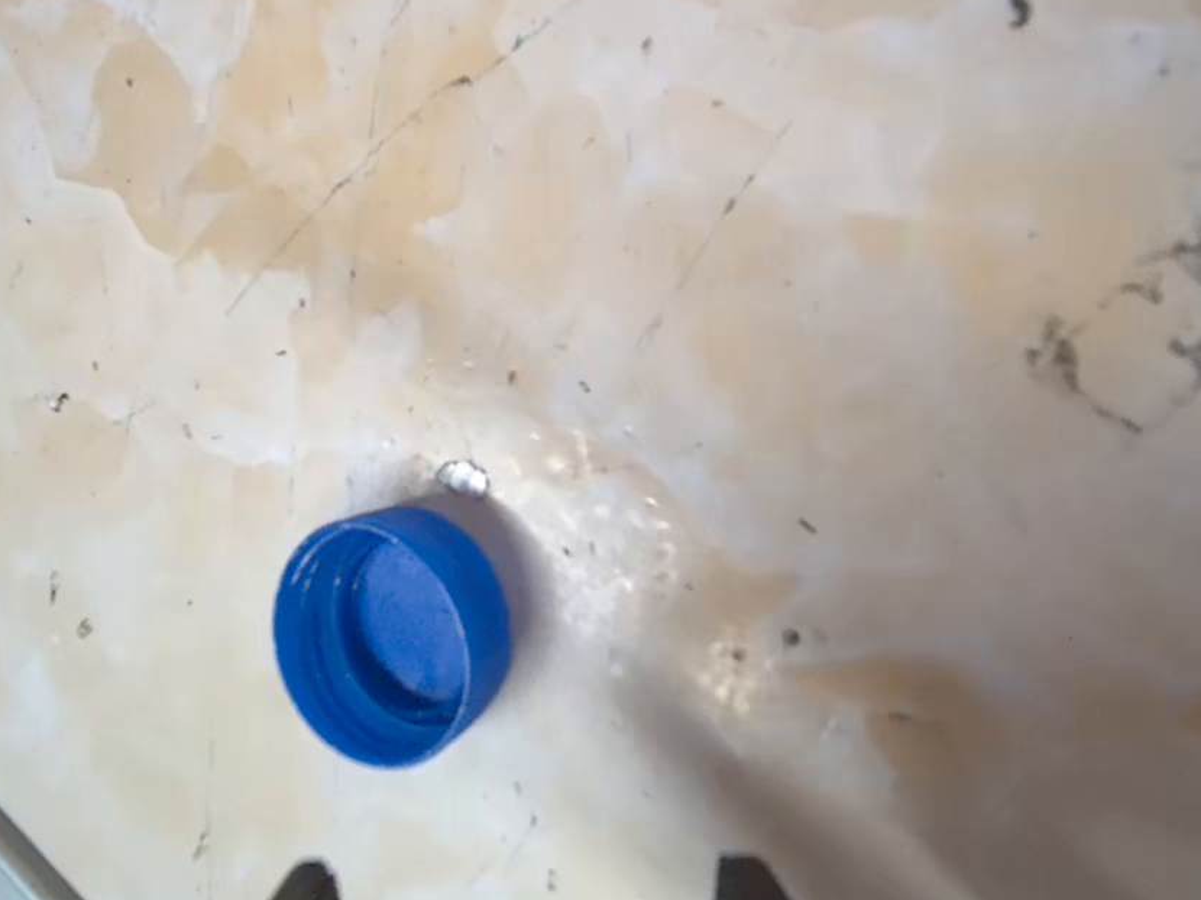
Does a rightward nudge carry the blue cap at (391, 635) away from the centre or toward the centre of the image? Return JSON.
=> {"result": "toward the centre"}
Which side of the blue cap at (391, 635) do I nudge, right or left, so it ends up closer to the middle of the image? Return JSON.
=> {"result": "left"}
